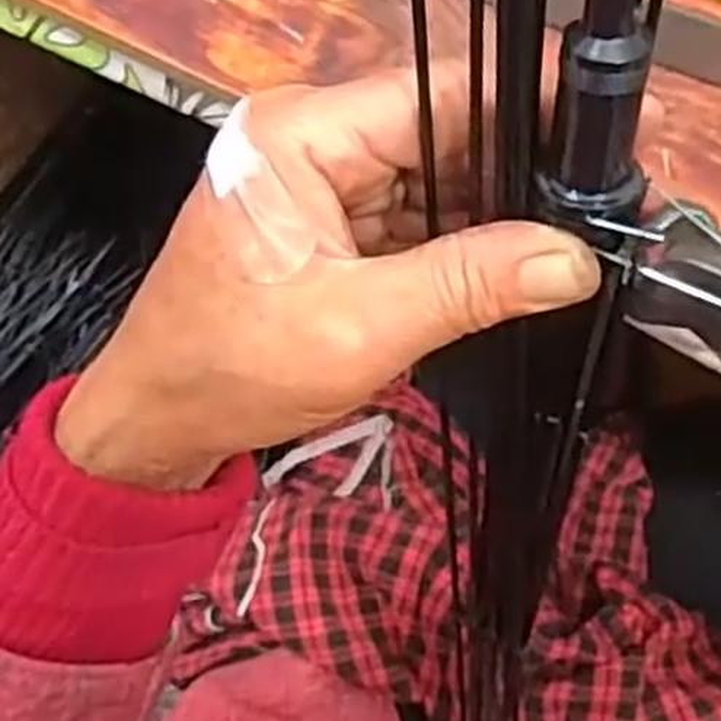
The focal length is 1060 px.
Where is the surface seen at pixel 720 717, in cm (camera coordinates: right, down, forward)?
(17.1, 16.7, 52.7)

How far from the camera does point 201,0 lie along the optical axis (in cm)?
47.0

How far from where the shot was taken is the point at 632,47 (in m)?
0.205

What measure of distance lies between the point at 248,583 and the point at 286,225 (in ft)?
1.142

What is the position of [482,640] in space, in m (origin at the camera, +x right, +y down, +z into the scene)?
(0.059, 0.132, 0.530)

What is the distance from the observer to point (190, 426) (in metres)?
0.254

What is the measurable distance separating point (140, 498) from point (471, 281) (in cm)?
9.8

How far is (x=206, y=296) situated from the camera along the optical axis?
244 mm

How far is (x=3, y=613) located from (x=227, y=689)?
294 millimetres

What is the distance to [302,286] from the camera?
9.37 inches

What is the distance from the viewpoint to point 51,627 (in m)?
0.283

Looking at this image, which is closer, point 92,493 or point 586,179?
point 586,179

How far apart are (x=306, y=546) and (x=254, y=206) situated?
0.341m

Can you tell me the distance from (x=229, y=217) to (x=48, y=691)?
0.135 metres

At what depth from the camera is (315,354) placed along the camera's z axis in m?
0.237

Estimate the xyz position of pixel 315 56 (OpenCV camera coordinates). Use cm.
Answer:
(-2.1, -13.8, 46.9)

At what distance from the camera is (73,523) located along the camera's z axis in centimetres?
26.6

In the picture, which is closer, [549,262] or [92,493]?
[549,262]

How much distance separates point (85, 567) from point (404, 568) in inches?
10.79

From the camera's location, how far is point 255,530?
58.7cm
